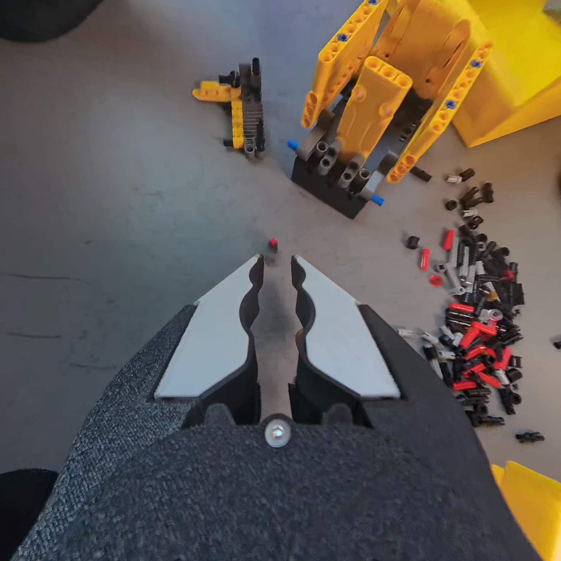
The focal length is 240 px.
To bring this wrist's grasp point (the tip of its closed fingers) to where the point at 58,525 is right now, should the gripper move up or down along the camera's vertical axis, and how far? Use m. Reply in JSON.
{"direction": "down", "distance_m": 0.058}

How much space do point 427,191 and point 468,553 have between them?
0.687 feet

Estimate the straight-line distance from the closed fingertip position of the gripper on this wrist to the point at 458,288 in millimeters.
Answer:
127

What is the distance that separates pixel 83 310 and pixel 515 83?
31.1 cm

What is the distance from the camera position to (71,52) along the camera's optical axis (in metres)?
0.19

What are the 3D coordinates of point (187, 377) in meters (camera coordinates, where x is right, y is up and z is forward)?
(-0.027, -0.028, 0.067)

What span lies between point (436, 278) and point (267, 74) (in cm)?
21.4

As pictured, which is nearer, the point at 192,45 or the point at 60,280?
the point at 60,280

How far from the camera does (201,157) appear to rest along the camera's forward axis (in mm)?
179

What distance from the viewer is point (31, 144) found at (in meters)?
0.17

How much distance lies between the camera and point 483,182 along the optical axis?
0.638 ft

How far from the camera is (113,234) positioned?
163 mm

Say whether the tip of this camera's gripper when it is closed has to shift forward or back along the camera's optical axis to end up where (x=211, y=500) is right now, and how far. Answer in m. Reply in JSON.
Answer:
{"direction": "back", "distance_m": 0.110}

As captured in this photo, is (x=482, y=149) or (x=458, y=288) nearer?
(x=458, y=288)

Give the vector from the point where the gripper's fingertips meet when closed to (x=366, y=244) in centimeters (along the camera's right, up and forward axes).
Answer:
(6.5, 1.2, 2.4)

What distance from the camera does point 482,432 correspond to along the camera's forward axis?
15.8 cm

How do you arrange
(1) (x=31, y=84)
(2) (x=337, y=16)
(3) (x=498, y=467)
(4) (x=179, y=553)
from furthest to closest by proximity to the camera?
(2) (x=337, y=16), (1) (x=31, y=84), (3) (x=498, y=467), (4) (x=179, y=553)

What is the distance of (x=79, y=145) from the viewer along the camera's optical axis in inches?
6.79

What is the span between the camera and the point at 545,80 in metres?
0.22

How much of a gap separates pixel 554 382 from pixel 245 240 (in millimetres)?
243

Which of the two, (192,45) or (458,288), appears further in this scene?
(192,45)

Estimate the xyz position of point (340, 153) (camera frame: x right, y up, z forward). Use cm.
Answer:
(3.9, 8.2, 15.2)

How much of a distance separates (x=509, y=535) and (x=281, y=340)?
0.407 ft

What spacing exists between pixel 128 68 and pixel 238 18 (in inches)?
4.15

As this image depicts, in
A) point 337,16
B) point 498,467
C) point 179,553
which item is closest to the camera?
point 179,553

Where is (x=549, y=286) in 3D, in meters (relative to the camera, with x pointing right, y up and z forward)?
(0.208, -0.005, 0.182)

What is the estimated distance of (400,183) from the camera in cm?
18.8
